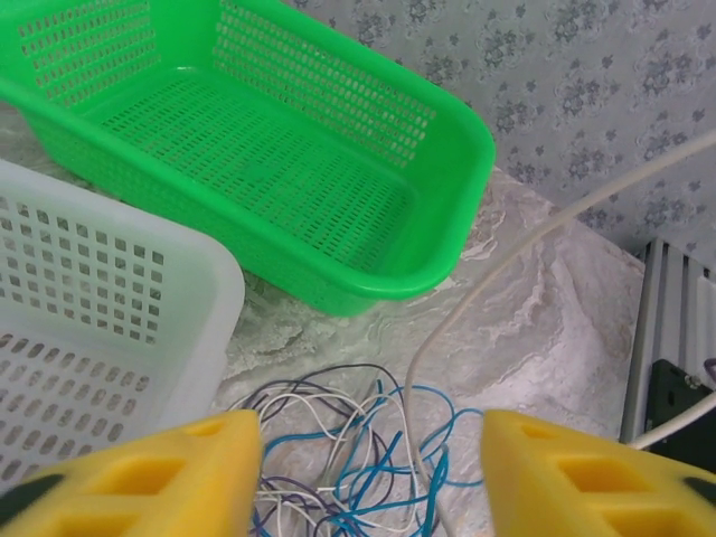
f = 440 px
For this image, determine the depth of the point at (248,401). 29.5 cm
Let me know the depth of the point at (71,482). 6.3 cm
How much distance separates the camera from the point at (646,234)? 58.7 cm
Farther one, the point at (321,311) or the point at (104,321)? the point at (321,311)
Depth reading at the point at (605,182)? 57.4 cm
How far from the camera would you say the point at (389,434) is? 31.3 cm
